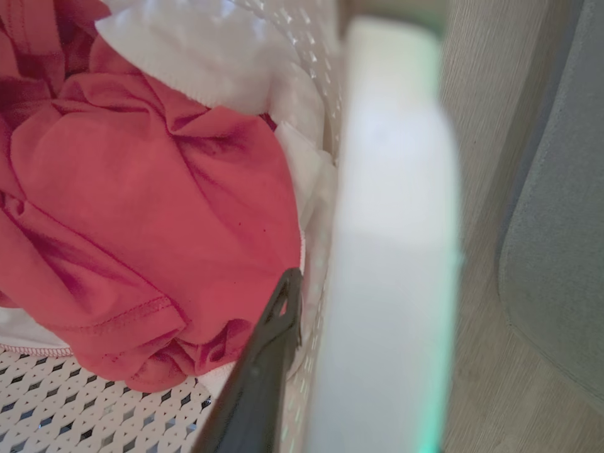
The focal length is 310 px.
- camera to point <515, 87> distance pls
[cm]
- Around 37.2 cm
- Report the depth value at point <596, 321>. [cm]
- Around 17.2 cm
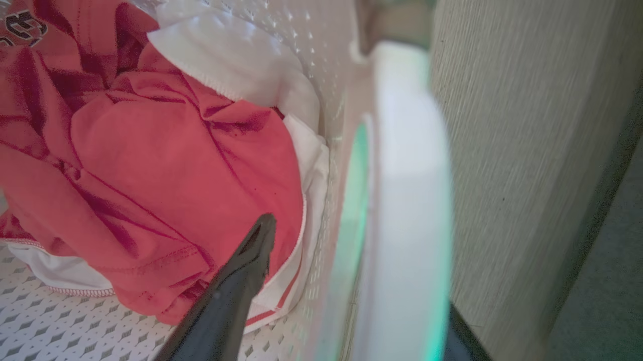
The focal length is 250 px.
- camera to point <221, 135> distance pls
[cm]
- Around 15.2 cm
- Report the depth value at point <91, 284>. [cm]
- Around 17.3 cm
